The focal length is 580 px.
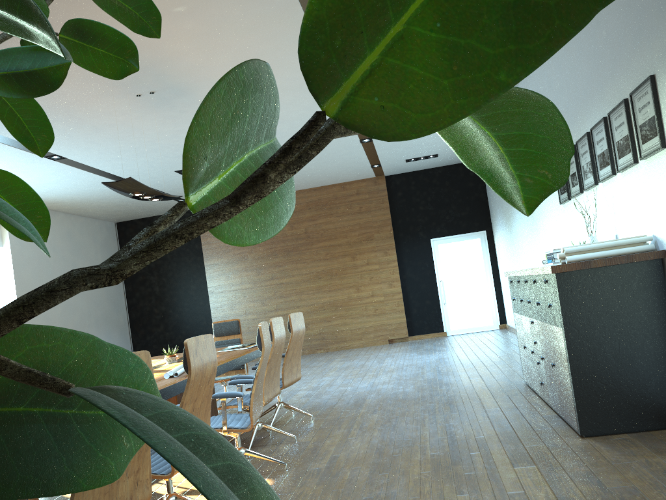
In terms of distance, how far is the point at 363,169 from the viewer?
11.9 meters

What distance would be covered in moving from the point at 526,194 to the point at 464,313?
487 inches

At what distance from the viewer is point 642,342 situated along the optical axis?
13.1ft

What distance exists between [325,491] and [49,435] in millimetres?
3570

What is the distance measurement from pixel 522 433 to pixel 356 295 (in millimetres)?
8546

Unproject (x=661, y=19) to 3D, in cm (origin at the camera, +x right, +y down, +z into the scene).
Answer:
(201, -157, 353)

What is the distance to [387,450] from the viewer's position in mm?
4467

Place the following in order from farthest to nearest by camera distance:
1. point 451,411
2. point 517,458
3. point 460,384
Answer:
point 460,384 > point 451,411 > point 517,458

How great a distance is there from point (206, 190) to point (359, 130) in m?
0.11

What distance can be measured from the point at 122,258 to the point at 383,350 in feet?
37.5

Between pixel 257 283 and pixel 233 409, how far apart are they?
6118 millimetres

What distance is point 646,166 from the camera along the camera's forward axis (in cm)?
408

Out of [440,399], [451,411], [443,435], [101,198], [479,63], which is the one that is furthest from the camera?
[101,198]

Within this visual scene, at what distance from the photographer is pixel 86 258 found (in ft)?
40.9

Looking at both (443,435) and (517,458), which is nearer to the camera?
(517,458)

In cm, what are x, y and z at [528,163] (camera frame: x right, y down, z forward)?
(19, -11, 55)

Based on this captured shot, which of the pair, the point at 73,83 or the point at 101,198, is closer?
the point at 73,83

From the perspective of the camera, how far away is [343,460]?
4357 mm

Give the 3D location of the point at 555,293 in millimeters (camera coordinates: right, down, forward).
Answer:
(1611, 125, 4167)

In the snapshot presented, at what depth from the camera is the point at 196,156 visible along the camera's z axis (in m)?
0.36

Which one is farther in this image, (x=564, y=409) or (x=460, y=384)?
(x=460, y=384)

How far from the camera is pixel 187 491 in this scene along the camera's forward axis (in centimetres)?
415

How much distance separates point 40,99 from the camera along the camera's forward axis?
6059 millimetres
